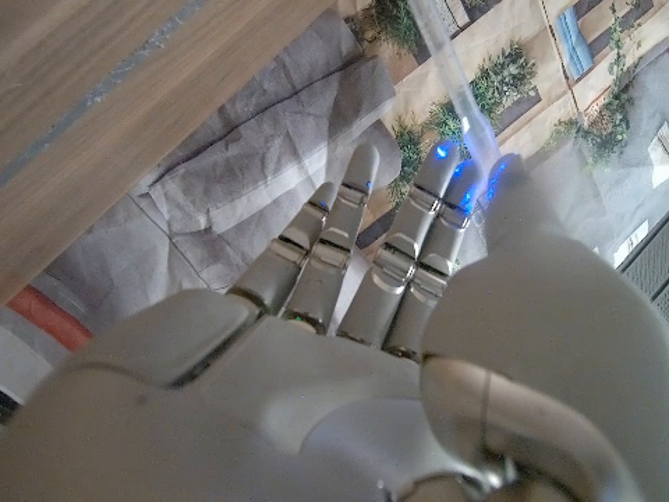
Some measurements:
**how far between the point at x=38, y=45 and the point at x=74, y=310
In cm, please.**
46.7

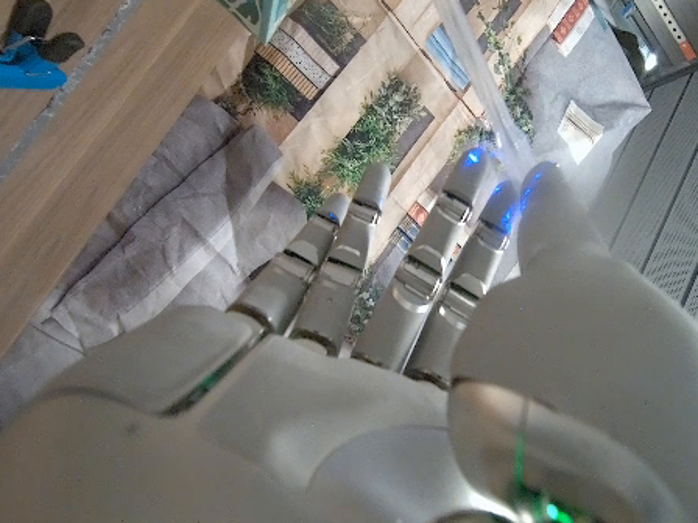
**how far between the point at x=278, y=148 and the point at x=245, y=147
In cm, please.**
5.5

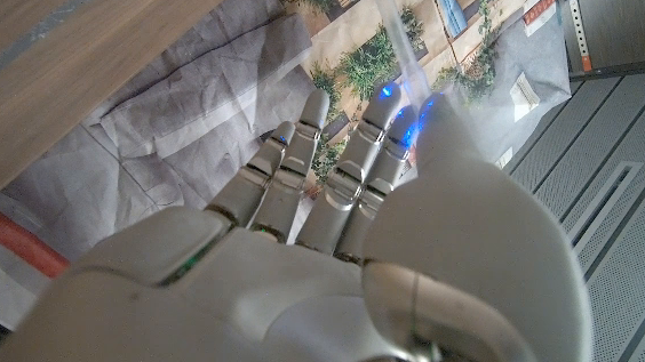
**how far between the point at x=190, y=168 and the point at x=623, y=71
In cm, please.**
254.9

